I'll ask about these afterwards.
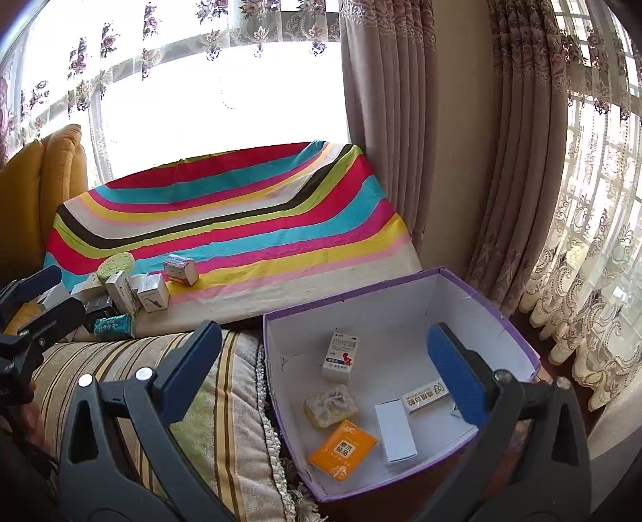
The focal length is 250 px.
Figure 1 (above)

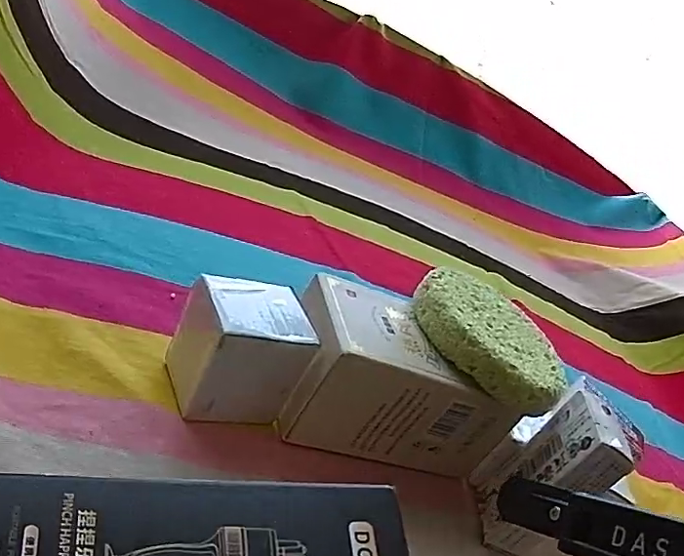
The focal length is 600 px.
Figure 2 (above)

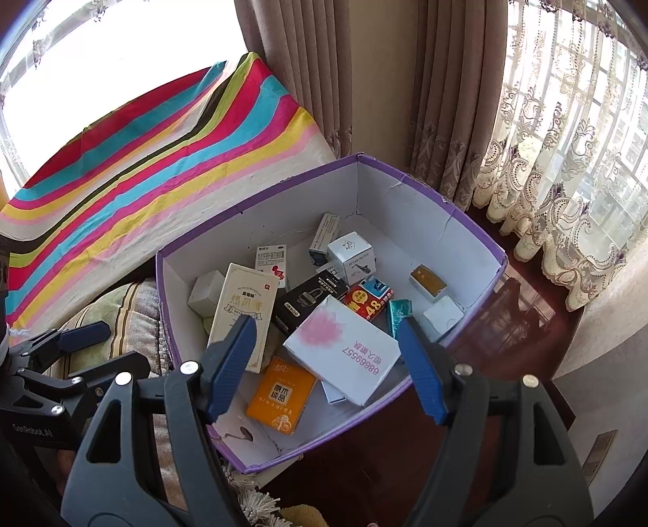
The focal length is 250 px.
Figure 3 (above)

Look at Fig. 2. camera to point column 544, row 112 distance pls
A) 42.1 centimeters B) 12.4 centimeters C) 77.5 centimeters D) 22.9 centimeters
C

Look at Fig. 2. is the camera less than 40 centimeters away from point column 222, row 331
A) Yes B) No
A

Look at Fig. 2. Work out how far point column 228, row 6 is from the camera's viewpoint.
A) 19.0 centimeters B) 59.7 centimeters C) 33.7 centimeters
B

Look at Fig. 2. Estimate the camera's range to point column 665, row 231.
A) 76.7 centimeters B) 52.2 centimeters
A

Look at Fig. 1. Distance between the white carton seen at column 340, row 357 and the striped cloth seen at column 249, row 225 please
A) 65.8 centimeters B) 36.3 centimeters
B

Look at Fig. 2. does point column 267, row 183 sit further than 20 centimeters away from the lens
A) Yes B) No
A

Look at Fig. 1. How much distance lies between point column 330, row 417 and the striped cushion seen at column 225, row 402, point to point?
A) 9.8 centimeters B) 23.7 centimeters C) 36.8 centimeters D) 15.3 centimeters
D

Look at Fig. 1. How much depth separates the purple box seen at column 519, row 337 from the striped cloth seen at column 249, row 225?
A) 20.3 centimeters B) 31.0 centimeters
B

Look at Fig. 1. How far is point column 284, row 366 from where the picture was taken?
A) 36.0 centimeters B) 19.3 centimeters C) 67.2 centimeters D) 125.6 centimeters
A

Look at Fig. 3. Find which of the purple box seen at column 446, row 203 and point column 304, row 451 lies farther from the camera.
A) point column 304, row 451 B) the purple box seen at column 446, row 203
B

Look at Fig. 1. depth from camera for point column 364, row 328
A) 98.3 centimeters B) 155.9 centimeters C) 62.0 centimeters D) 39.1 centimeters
D

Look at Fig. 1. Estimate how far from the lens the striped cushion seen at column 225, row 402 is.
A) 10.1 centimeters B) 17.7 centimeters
B

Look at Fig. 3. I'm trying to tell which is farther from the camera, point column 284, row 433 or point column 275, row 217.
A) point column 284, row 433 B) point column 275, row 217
B

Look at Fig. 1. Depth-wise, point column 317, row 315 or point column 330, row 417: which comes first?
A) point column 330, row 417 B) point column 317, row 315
A

